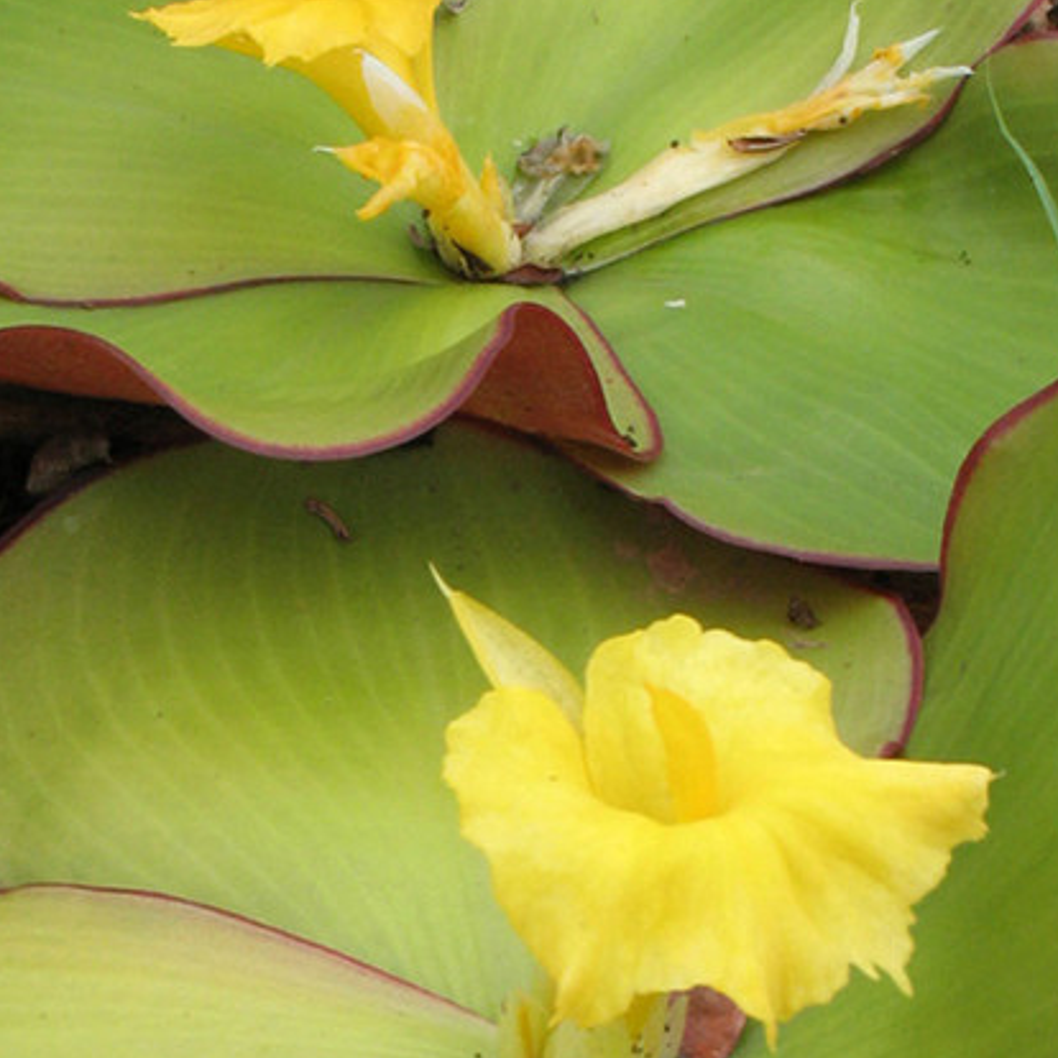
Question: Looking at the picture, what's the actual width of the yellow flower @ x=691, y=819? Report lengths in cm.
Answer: 5.9 cm

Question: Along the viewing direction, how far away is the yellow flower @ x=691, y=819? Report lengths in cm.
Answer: 39.6 cm

